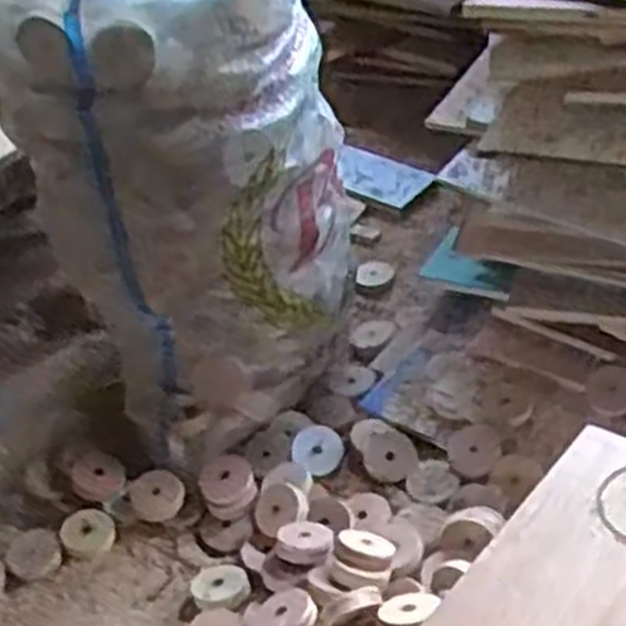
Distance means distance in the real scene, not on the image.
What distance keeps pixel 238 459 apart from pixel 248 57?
1.604 feet

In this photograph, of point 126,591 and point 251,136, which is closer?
point 251,136

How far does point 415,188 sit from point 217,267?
75.6 cm

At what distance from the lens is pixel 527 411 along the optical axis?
4.184 feet

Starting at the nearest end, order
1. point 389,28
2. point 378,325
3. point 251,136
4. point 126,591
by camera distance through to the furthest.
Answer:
1. point 251,136
2. point 126,591
3. point 378,325
4. point 389,28

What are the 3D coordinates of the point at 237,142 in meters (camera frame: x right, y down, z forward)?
(-0.079, -0.178, 1.074)

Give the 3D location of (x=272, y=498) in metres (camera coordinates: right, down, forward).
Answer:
(-0.050, 0.229, 1.217)

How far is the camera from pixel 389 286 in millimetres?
1602

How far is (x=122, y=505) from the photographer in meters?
1.274

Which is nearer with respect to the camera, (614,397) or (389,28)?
(614,397)

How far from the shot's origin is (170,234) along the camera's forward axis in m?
1.139

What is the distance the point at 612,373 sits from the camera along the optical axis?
125.5 centimetres

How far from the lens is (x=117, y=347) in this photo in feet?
4.444

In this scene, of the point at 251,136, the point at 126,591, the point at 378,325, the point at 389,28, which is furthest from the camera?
the point at 389,28

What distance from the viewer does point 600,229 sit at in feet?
3.999

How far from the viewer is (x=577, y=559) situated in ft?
1.750

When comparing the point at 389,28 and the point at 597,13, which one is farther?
the point at 389,28

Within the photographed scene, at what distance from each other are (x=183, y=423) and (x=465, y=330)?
0.437 meters

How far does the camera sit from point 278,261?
47.15 inches

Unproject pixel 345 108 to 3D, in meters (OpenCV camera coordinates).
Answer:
(0.073, -0.441, 2.210)

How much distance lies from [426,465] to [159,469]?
1.140 ft

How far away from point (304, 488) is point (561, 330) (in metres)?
0.425

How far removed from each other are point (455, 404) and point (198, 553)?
381 millimetres
